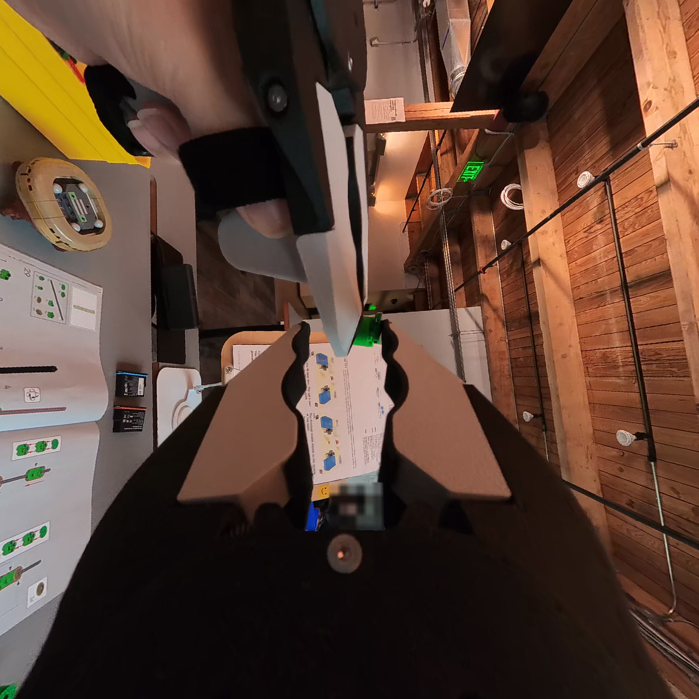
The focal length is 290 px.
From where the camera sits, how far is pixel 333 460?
0.598 m

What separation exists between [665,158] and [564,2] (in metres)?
1.469

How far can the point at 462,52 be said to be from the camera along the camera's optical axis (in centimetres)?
350.5

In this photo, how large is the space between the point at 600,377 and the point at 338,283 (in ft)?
11.632

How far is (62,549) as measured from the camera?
0.347 meters

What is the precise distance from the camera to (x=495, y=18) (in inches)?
87.88

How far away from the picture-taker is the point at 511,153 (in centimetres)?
370.5

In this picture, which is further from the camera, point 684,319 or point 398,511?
point 684,319

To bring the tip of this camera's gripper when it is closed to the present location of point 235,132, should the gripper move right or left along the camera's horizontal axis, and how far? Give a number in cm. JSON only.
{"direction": "left", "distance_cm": 3.4}

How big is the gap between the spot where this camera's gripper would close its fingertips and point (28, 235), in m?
0.428

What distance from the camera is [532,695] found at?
0.037 meters

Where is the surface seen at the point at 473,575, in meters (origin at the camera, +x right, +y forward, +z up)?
(0.020, 0.047, -0.037)

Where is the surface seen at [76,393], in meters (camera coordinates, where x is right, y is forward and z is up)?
(-0.340, 0.365, -0.055)

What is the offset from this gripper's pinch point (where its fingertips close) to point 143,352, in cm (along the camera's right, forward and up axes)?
(-36.3, 36.6, -1.9)

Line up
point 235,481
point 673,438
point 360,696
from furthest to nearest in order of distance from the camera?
point 673,438
point 235,481
point 360,696

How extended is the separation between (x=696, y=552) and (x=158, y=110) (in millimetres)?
3531

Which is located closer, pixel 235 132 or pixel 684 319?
pixel 235 132

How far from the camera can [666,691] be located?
4.0 centimetres

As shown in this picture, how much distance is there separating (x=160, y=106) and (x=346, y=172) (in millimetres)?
74

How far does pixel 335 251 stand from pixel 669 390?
10.402ft

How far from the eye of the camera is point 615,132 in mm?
2433

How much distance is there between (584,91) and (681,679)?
176.74 inches

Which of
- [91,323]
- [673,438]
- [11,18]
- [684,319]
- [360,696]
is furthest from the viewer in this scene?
[673,438]

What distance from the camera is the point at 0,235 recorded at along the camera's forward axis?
1.016 ft

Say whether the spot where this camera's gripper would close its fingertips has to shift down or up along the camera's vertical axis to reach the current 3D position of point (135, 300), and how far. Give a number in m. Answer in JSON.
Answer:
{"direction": "up", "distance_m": 0.071}

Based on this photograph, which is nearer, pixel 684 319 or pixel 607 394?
pixel 684 319

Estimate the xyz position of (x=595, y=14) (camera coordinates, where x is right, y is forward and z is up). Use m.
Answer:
(1.915, 2.280, 2.603)
